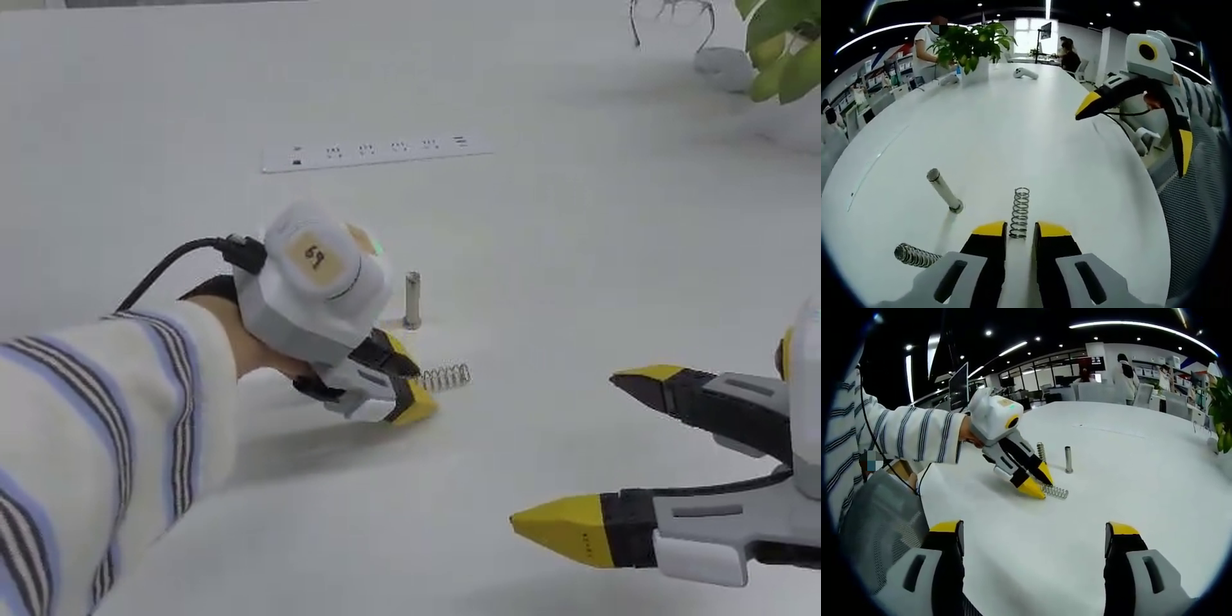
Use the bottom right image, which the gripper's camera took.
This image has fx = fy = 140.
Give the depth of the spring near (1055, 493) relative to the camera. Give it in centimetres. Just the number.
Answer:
24.0
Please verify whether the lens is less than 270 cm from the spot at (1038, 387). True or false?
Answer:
False.
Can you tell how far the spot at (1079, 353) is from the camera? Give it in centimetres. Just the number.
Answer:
380.4
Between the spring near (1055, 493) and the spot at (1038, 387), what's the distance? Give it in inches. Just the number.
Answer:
239.4
